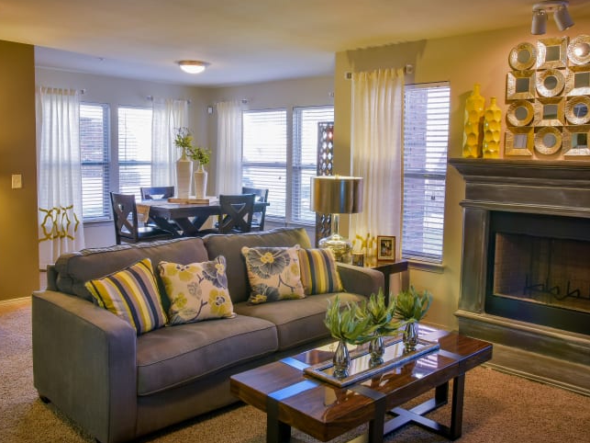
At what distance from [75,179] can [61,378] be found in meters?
4.80

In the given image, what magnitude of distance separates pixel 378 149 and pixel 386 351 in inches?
104

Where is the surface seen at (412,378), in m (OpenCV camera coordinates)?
(0.53, 0.71, 2.69)

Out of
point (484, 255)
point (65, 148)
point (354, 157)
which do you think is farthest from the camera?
point (65, 148)

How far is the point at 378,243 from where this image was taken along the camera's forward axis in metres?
4.99

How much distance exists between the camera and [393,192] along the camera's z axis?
206 inches

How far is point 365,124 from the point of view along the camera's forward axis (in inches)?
212

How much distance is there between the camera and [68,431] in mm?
3048

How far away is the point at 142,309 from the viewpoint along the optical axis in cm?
319

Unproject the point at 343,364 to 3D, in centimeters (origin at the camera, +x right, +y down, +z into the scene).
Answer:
(22, 65, 269)

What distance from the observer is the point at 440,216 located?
16.5ft

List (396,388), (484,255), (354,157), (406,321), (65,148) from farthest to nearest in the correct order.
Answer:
(65,148) > (354,157) > (484,255) > (406,321) > (396,388)

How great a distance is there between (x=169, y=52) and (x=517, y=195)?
3556mm

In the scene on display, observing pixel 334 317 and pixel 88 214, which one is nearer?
pixel 334 317

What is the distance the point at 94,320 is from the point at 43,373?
0.72 meters

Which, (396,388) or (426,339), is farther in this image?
(426,339)

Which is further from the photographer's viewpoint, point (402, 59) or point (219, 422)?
point (402, 59)

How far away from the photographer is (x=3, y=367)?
394 cm

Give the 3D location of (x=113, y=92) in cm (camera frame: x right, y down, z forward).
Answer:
(-239, -169, 793)

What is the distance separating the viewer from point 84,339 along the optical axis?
2874 millimetres

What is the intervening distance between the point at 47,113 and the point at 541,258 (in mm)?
5738

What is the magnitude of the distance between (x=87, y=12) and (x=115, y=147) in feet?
12.7

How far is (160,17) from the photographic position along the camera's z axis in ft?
14.3
